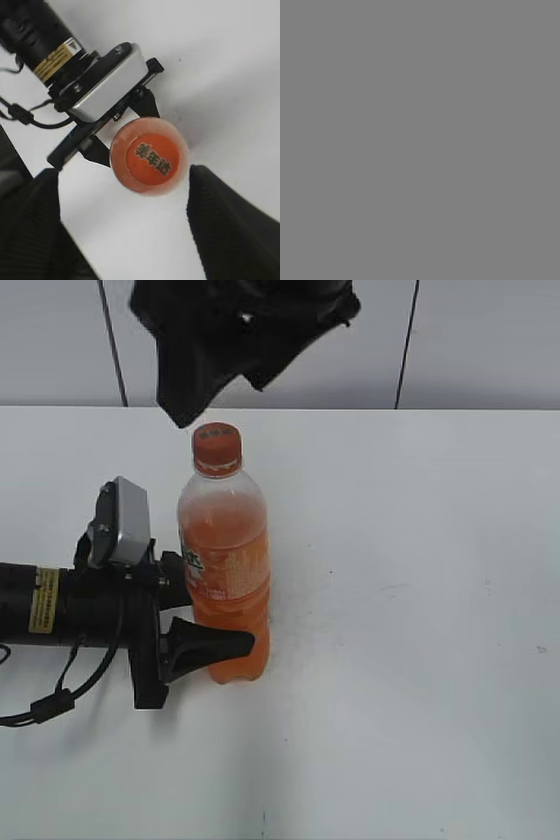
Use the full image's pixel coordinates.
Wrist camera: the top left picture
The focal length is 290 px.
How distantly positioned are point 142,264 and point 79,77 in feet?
0.93

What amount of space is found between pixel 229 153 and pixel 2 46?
0.31 m

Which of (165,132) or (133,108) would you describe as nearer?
(165,132)

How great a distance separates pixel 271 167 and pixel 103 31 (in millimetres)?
308

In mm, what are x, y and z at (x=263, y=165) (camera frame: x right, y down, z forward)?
(171, 35, 407)

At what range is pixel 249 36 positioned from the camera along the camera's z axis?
0.42 m

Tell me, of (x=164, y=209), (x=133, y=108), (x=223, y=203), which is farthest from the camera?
(x=164, y=209)

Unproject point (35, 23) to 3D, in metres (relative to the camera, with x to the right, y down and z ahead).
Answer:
(-0.098, -0.110, 0.265)

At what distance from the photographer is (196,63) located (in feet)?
1.36

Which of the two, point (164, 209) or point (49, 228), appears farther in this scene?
point (164, 209)

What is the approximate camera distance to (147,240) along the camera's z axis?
0.40 m

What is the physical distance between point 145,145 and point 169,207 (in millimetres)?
260

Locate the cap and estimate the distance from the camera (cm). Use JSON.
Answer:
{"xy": [150, 154], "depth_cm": 16.2}

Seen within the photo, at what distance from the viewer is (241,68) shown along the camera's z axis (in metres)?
0.41

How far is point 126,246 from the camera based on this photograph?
0.40m

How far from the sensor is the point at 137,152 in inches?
6.41

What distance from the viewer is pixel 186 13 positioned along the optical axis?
0.42m

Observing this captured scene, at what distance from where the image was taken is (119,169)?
205 mm
